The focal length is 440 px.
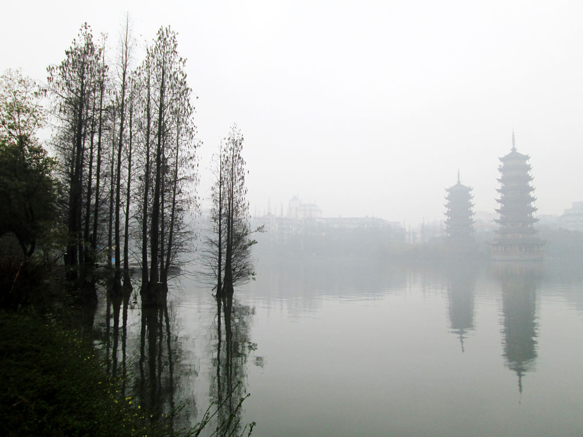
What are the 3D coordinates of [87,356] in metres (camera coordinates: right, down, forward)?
(-3.25, 2.20, 7.03)

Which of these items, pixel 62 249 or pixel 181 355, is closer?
pixel 181 355

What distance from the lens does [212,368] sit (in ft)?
29.8

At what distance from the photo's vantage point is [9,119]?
14648mm

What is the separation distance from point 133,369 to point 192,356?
5.42 ft

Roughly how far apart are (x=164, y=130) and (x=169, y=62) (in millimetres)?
2988

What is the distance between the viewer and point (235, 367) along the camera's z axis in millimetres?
9375

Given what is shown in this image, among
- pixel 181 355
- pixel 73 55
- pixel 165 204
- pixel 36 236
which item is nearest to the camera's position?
pixel 181 355

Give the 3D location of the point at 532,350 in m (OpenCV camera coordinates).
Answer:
(6.50, 3.56, 11.90)

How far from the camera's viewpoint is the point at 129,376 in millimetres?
7793

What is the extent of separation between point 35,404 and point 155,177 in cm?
1484

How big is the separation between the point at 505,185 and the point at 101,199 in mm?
68656

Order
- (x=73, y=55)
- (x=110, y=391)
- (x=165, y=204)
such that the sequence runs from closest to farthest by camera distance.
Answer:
1. (x=110, y=391)
2. (x=73, y=55)
3. (x=165, y=204)

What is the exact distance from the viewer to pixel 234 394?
7.73 m

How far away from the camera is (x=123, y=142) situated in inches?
810

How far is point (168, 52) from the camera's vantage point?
60.6 feet

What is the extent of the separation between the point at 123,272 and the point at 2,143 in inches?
315

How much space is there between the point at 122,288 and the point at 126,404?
610 inches

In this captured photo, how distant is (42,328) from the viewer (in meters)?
7.07

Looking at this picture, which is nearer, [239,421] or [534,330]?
[239,421]

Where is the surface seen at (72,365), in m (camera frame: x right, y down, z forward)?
(-2.86, 1.92, 5.76)

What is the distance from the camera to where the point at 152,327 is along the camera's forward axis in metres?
13.4

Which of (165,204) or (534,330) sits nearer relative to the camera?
(534,330)
